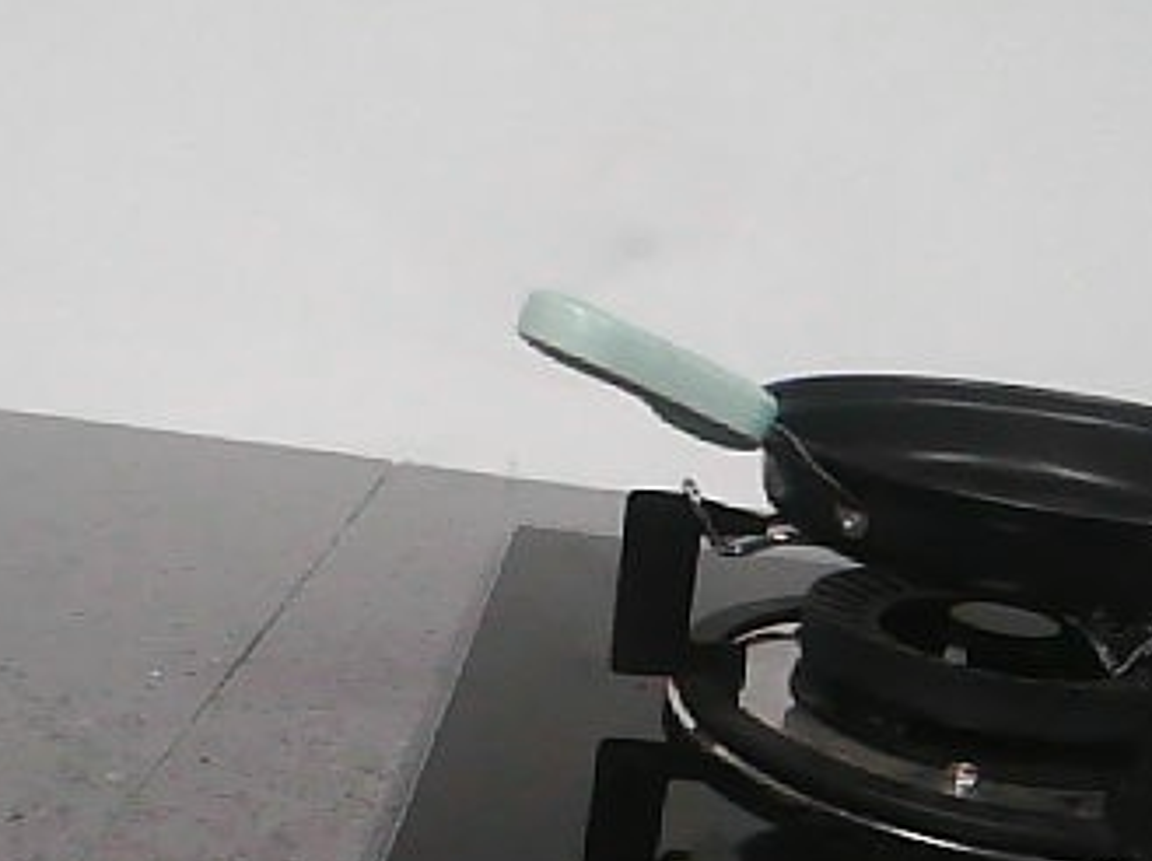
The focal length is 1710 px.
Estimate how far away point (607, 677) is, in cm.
49.1
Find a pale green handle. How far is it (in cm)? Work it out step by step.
Location: (709, 400)
Edges: (522, 307), (767, 429)
Apparent span = sqrt((767 - 522)**2 + (429 - 307)**2) = 274 px
Physical span ~ 6.0 cm
Depth = focal length * physical span / apparent span = 1710 * 6.0 / 274 = 37.4 cm
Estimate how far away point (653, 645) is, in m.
0.447
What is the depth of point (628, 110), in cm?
68.3
